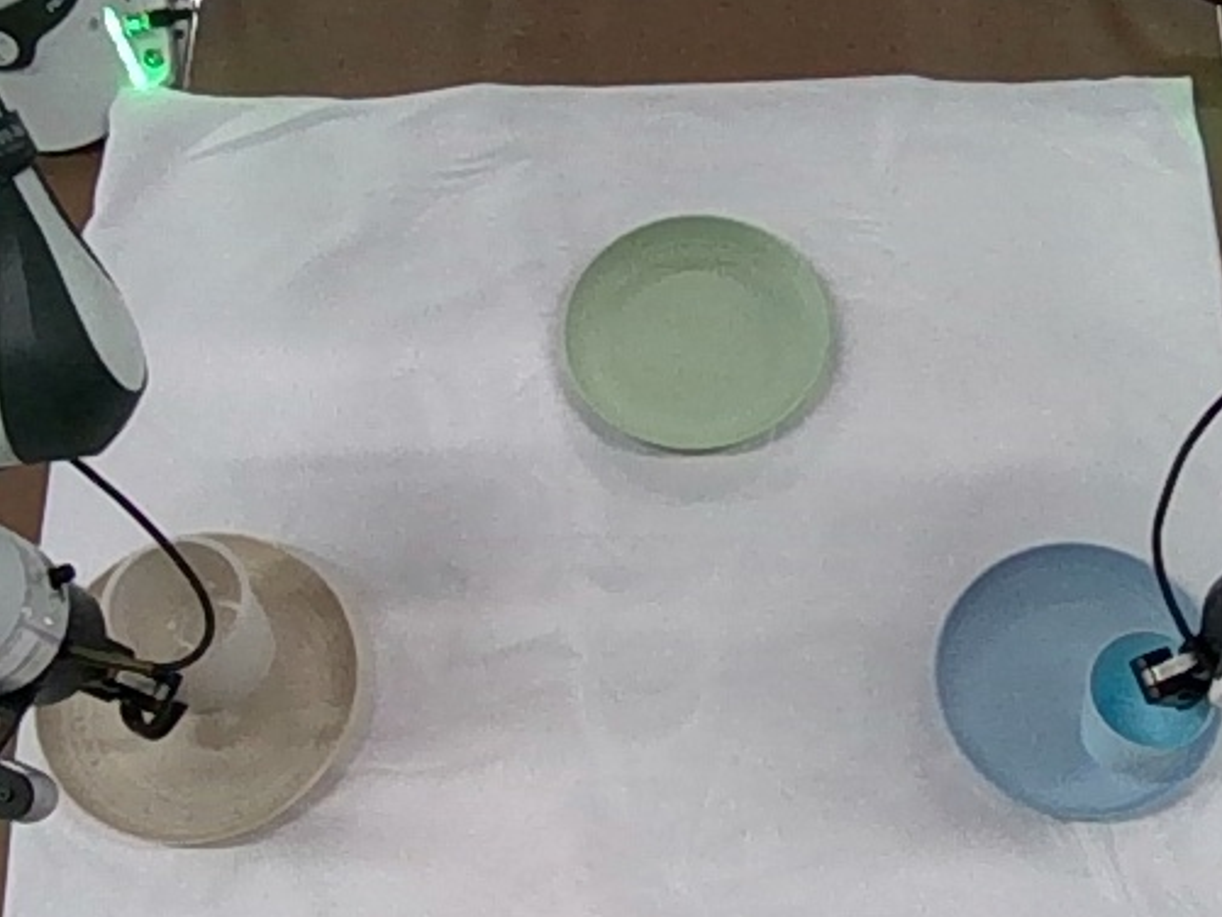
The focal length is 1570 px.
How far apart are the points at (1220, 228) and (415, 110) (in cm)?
65.4
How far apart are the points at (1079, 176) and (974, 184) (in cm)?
8.5
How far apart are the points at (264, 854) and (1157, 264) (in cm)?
81.2
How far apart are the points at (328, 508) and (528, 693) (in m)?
0.216
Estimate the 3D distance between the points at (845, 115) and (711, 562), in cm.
40.8
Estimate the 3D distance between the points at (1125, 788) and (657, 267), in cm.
53.4
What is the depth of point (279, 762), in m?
1.101
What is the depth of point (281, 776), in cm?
109.8
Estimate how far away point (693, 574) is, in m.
1.149
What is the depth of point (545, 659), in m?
1.123
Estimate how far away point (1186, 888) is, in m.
1.061
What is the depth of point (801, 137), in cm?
127.6
